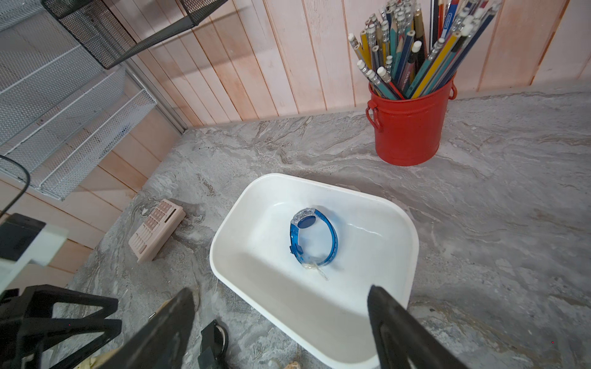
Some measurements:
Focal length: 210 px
In a straight line, how far is the blue watch from the fingertips, in inches? Roughly is fine. Just the number.
Answer:
8
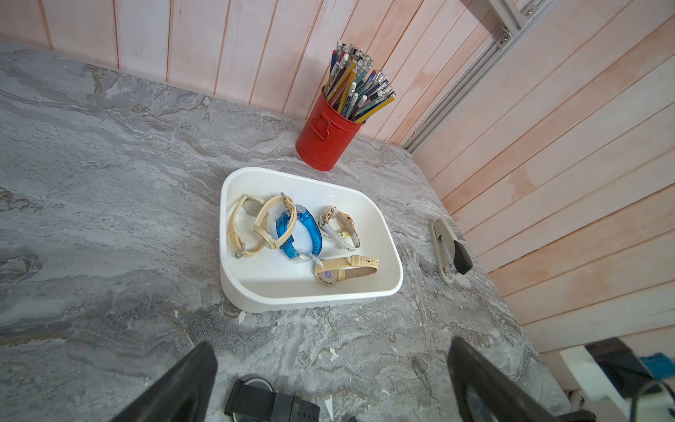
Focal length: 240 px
In a straight line, how far is the tan watch at (x=350, y=267) from the fingertips, in inches? Roughly is fine. Just the number.
Answer:
9
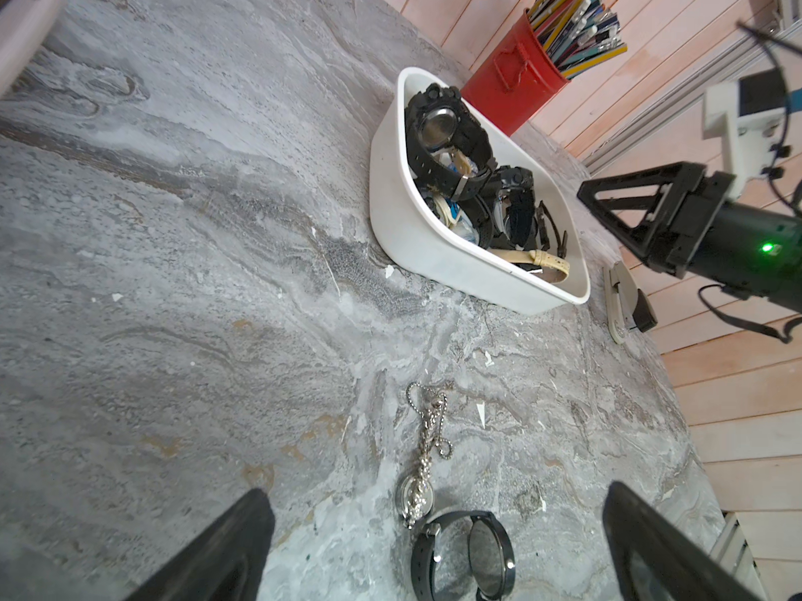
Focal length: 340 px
In a straight line, how far is the storage box at (x=417, y=239) from the fingertips, in inches? Roughly is fine. Just the number.
Answer:
7
